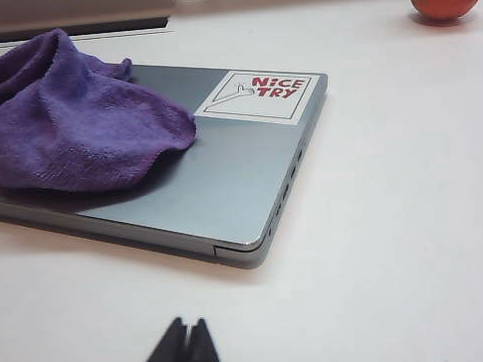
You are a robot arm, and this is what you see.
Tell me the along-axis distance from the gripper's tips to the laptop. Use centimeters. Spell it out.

seventeen centimetres

